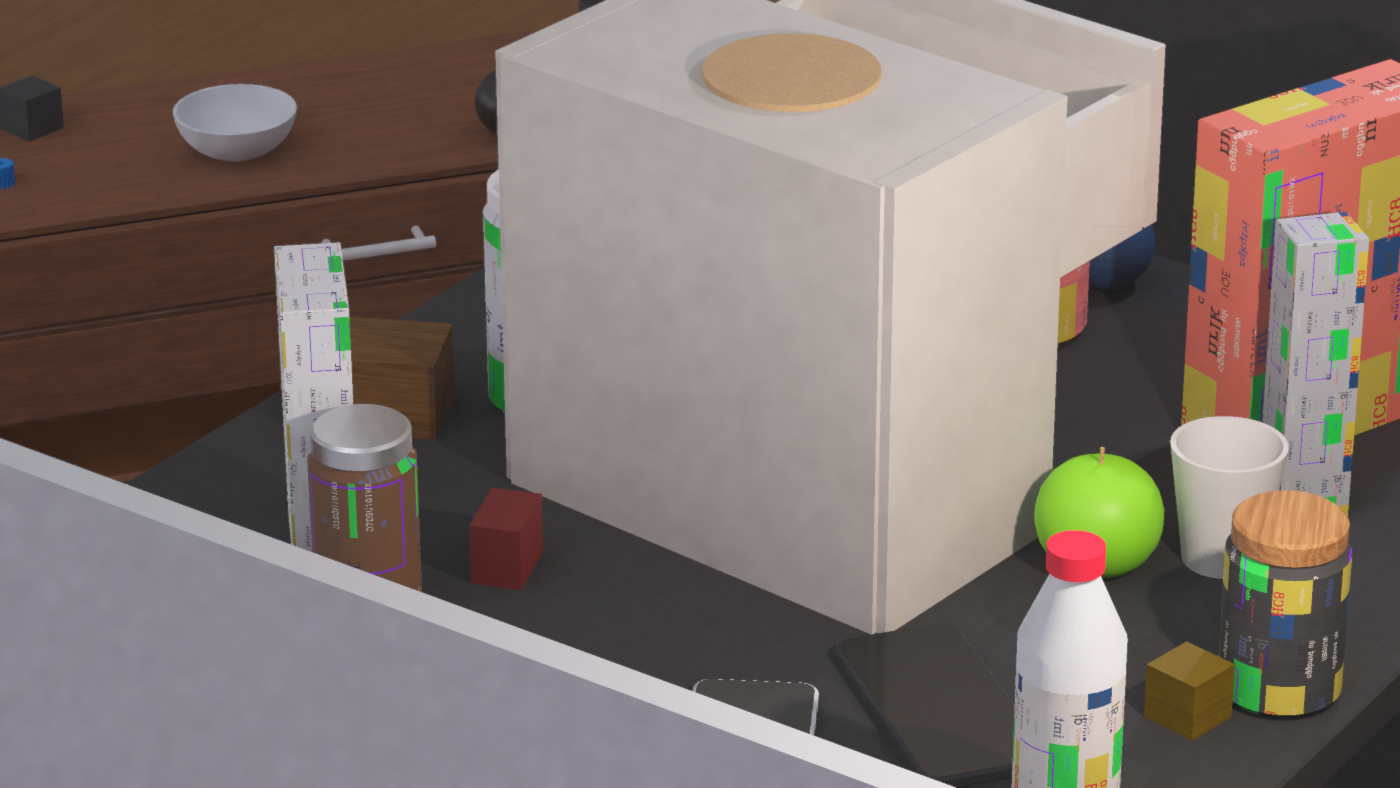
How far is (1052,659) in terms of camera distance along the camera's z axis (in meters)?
2.211

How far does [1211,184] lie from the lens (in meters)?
2.584

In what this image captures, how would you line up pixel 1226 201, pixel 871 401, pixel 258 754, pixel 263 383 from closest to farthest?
1. pixel 258 754
2. pixel 871 401
3. pixel 1226 201
4. pixel 263 383

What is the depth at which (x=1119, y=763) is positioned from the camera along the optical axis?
7.407 feet

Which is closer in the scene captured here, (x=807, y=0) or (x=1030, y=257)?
(x=1030, y=257)

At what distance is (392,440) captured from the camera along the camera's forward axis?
7.956ft

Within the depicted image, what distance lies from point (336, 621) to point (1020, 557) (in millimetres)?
520

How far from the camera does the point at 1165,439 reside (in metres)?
2.675

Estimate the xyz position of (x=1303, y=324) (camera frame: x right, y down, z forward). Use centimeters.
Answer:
(34.7, -4.0, 251.6)

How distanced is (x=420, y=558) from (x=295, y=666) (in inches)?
10.82

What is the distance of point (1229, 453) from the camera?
2546 millimetres

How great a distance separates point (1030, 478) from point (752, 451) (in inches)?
6.86

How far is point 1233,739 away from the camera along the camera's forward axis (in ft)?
7.792

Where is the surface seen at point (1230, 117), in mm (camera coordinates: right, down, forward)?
(313, -163, 2578)

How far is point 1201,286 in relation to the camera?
103.10 inches

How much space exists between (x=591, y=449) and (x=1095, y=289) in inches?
17.41

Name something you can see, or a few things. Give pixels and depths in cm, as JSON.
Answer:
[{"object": "box", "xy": [1283, 178], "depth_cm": 255.0}, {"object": "bottle", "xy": [1070, 674], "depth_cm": 221.1}]
